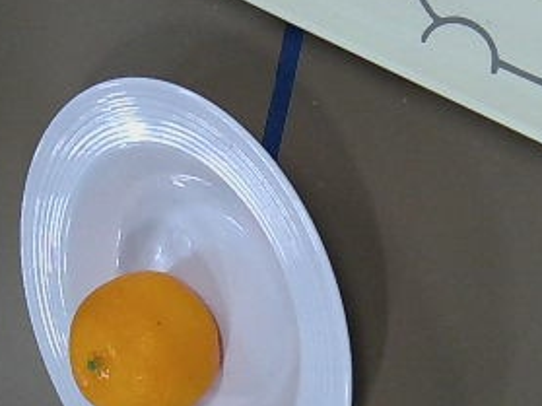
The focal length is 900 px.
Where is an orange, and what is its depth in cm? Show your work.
Pixel: (144, 337)
Edge pixels: (90, 294), (197, 401)
Span in the image = sqrt((197 - 90)^2 + (401 - 294)^2) = 151 px
True span: about 7.1 cm
Depth = focal length * true span / span in the image = 900 * 7.1 / 151 = 42.3 cm
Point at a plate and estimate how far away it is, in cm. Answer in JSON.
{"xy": [144, 181], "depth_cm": 42.5}
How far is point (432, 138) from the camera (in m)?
0.333
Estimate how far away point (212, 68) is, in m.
0.400
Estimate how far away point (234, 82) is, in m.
0.393
